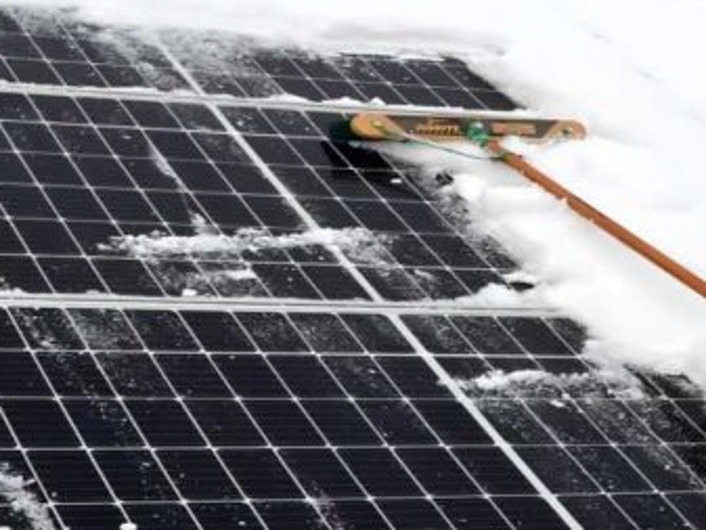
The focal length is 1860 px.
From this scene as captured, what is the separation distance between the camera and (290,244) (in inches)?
227

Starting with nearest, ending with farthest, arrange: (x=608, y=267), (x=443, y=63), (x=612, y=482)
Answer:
1. (x=612, y=482)
2. (x=608, y=267)
3. (x=443, y=63)

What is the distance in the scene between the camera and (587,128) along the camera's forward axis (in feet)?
23.1

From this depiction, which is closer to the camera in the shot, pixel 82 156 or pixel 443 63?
pixel 82 156

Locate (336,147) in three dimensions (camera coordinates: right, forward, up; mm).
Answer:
(-58, 6517, 411)

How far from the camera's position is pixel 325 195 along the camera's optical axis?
20.1ft

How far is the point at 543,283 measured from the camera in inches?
230

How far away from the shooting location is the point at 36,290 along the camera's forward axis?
5186 mm

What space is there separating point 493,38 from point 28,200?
272 cm

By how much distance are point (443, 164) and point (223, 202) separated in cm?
94

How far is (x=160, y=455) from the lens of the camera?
4.54 m

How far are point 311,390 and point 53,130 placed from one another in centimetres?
171

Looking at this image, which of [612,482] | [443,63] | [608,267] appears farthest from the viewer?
[443,63]

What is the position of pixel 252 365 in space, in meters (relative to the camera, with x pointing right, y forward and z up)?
(-0.27, 5.04, -0.27)

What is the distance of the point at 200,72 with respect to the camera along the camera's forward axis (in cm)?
694

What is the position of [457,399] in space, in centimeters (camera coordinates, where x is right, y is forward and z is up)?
(29, 509, -37)

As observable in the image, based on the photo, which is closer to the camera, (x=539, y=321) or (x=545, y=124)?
(x=539, y=321)

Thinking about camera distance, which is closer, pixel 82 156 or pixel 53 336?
pixel 53 336

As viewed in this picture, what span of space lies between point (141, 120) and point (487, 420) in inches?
78.5

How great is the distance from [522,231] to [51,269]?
164cm

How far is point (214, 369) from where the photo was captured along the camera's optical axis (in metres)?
4.98

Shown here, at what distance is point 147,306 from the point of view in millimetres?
5215

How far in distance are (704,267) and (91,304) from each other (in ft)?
6.78
